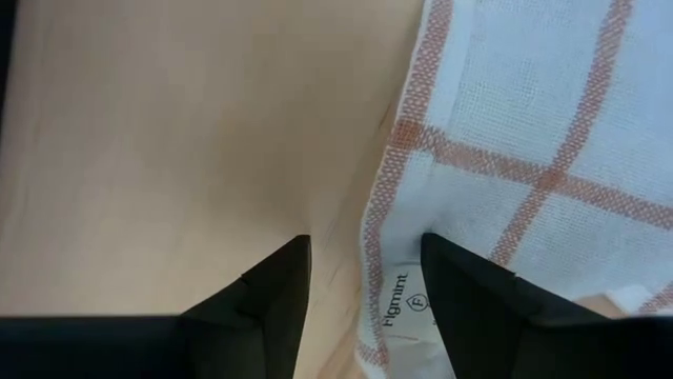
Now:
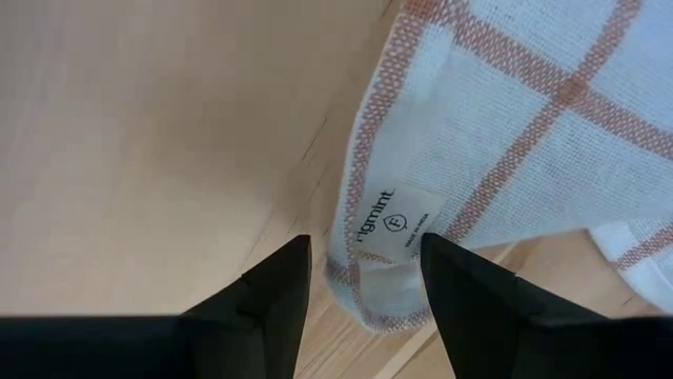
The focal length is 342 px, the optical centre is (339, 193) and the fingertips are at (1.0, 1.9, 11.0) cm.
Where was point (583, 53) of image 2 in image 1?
[554, 150]
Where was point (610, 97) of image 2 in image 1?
[591, 179]
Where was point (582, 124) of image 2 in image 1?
[570, 204]
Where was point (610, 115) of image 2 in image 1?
[596, 193]
